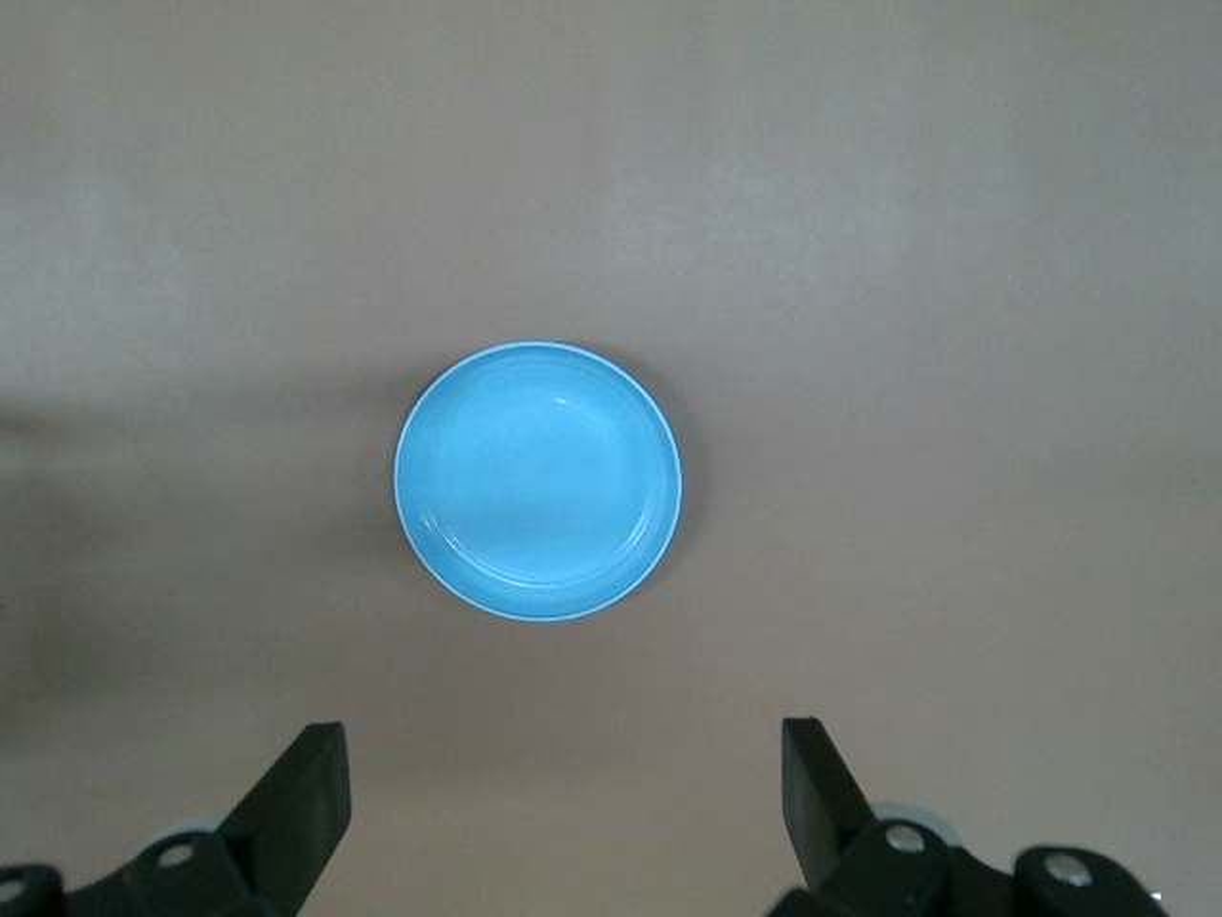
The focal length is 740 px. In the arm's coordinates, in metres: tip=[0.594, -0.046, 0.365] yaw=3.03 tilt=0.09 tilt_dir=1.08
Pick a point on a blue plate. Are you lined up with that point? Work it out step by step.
Blue plate: pixel (537, 480)
Going straight down, the gripper lands at: (611, 444)
Offset right in the picture ≈ -0.053 m
Offset up in the picture ≈ -0.025 m
Picture right, in the arm's axes = (cos(yaw), sin(yaw)) = (cos(3.03), sin(3.03)) = (-0.994, 0.111)
Picture up, in the arm's axes = (-sin(yaw), cos(yaw)) = (-0.111, -0.994)
Move = offset right * picture right + offset up * picture up = -0.053 * (-0.994, 0.111) + (-0.025) * (-0.111, -0.994) = (0.055, 0.019) m
Goal = tip + move = (0.594, -0.046) + (0.055, 0.019) = (0.649, -0.027) m
Length of the move = sqrt(0.055^2 + 0.019^2) = 0.058 m
Lined up (within 0.02 m)? 0.058 >= 0.02, so no
